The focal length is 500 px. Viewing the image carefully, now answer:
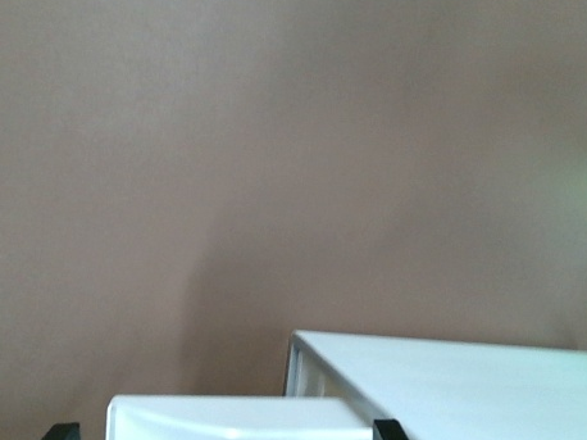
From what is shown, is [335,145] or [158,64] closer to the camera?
[158,64]

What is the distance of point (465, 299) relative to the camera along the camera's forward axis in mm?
540

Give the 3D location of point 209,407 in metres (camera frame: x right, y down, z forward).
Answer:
(-0.058, 0.128, 0.330)

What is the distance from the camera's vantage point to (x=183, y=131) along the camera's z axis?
456 mm

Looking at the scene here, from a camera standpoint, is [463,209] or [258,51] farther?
[463,209]

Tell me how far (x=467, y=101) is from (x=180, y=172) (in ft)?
0.990

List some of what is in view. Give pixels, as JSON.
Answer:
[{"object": "cabinet", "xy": [513, 402]}]

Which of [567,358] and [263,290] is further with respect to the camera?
[567,358]

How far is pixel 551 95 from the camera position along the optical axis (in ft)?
1.820

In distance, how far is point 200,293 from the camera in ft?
1.530

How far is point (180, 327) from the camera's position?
0.463m

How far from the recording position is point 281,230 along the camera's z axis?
48.4 cm

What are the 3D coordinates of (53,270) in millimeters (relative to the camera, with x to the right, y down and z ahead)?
(-217, 45, 431)

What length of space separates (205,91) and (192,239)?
13.7 cm

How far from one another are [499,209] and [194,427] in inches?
15.47

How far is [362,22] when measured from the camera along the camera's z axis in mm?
495

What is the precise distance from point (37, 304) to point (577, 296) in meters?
0.572

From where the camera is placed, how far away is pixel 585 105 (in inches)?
22.30
